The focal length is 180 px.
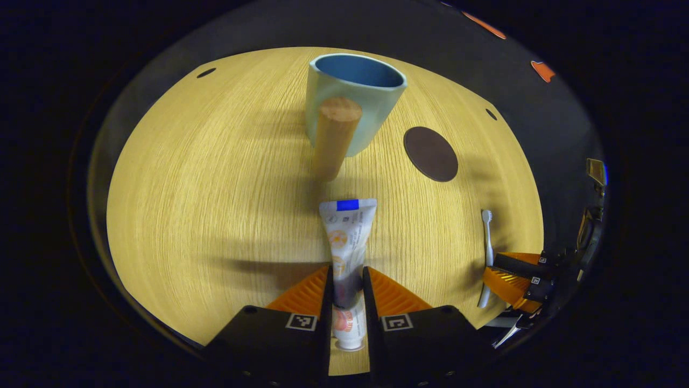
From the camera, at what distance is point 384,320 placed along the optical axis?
0.06m

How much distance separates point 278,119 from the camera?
0.19 meters

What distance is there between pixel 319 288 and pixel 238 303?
107 millimetres

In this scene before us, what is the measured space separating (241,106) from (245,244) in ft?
0.72

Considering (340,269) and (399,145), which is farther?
(399,145)

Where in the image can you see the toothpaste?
(346, 237)

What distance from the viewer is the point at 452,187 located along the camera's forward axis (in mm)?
203

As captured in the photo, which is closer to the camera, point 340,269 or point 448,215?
point 340,269

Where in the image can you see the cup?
(352, 97)

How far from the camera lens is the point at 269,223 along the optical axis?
151 millimetres

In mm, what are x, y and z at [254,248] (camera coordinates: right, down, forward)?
(-85, 54, 142)

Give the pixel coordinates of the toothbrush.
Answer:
(487, 237)

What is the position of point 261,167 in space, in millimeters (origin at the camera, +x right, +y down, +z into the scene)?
(-88, -36, 166)

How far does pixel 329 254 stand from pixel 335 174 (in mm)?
87

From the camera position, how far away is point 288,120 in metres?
0.19

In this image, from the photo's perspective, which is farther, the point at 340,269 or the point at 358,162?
the point at 358,162

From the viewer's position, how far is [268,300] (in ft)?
0.42

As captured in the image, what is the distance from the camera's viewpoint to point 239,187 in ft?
0.51

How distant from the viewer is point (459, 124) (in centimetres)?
26.5

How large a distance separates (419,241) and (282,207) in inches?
5.87
